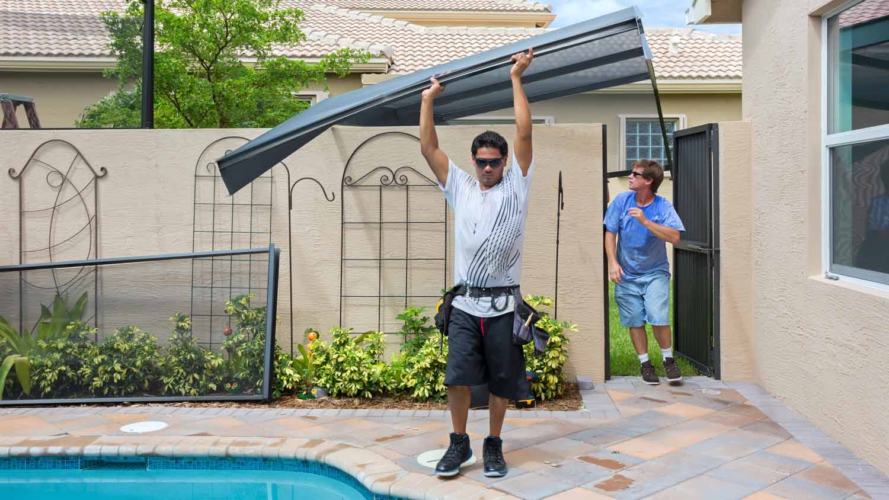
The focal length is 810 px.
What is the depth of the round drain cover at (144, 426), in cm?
497.3
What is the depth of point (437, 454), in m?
4.213
